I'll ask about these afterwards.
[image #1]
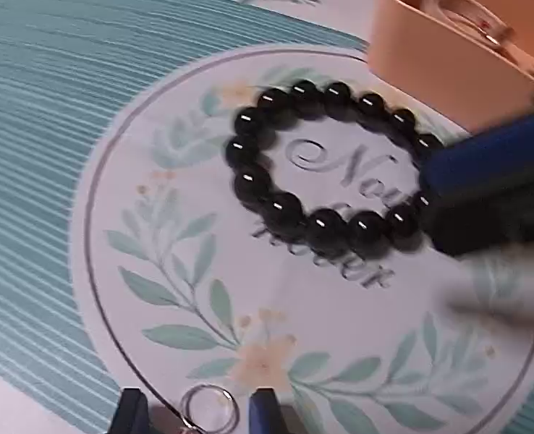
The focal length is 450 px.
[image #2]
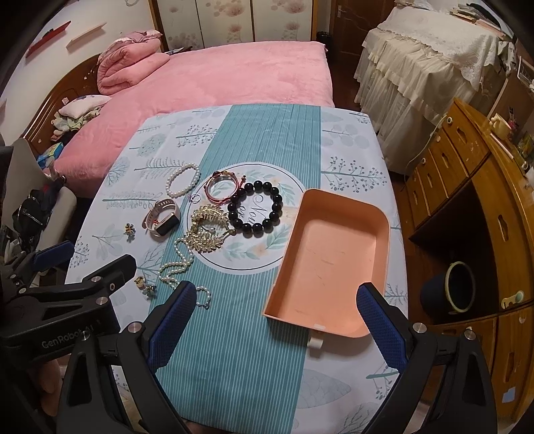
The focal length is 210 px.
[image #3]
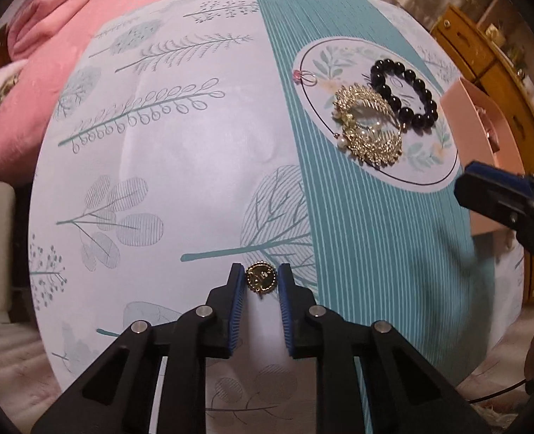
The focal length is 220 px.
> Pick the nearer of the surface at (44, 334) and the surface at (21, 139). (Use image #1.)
the surface at (44, 334)
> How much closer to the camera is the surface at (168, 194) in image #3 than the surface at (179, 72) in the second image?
88.2 centimetres
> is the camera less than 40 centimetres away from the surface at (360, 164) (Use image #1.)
yep
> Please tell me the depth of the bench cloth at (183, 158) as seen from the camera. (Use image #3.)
around 14.6 centimetres
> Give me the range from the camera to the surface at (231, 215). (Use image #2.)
around 30.6 centimetres
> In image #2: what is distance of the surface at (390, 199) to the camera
around 32.6 centimetres
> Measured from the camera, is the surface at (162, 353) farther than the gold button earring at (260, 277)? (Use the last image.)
nope
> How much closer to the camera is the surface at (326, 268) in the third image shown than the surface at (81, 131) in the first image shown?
4.7 centimetres
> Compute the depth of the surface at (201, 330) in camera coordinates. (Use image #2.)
around 24.2 centimetres
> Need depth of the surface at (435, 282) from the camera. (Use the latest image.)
around 13.7 centimetres
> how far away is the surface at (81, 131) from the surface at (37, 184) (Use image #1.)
around 3.2 centimetres
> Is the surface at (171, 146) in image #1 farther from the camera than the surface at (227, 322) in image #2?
nope
